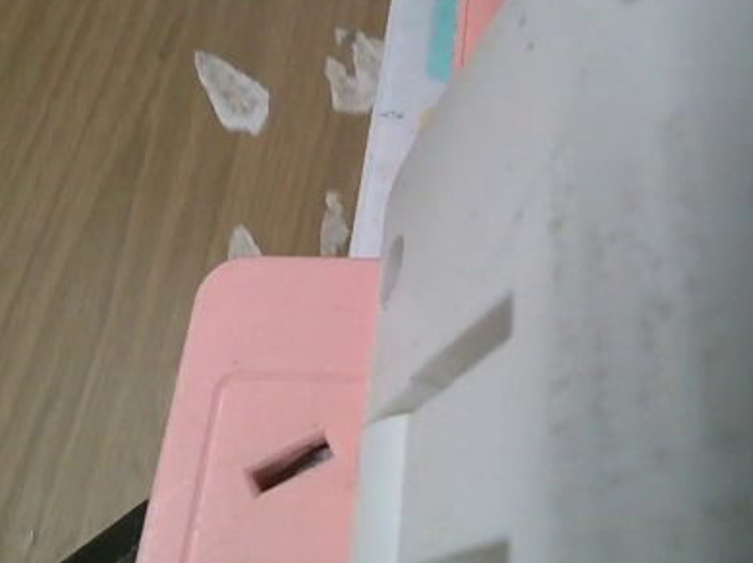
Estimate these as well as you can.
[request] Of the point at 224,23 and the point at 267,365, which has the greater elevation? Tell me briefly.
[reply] The point at 267,365 is higher.
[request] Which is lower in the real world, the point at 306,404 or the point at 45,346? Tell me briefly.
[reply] It's the point at 45,346.
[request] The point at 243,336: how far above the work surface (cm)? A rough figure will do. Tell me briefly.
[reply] Its height is 9 cm.
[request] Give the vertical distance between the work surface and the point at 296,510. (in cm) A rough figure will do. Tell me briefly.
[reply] It's 9 cm up.
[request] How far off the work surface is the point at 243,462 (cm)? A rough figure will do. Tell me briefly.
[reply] It's 9 cm up.
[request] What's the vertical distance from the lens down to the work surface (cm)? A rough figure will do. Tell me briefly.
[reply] The camera is at 16 cm.
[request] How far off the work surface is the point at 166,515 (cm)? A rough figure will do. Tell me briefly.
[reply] It's 9 cm up.
